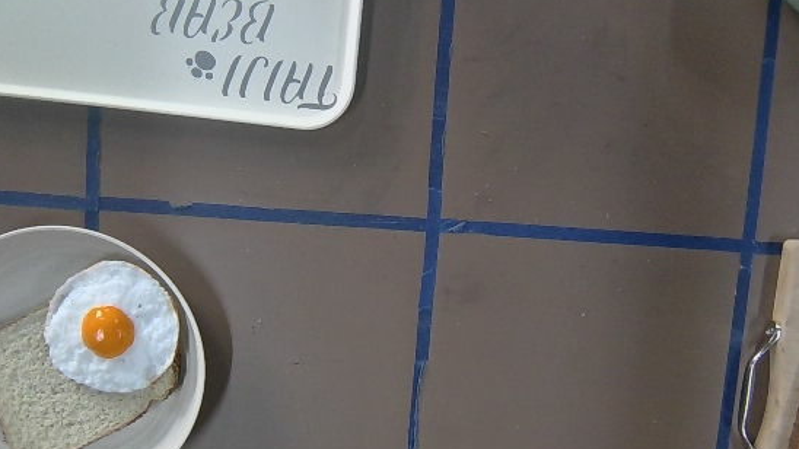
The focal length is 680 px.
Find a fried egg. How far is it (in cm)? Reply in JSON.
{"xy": [114, 325], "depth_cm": 45.0}
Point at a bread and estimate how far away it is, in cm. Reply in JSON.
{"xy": [48, 416], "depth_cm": 46.5}
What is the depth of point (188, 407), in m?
0.476
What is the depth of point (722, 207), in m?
0.494
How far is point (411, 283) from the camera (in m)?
0.491
